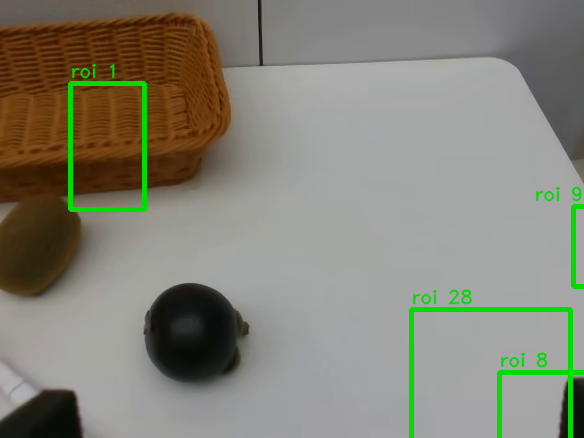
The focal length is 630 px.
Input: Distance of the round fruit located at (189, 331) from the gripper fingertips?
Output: 10.9 inches
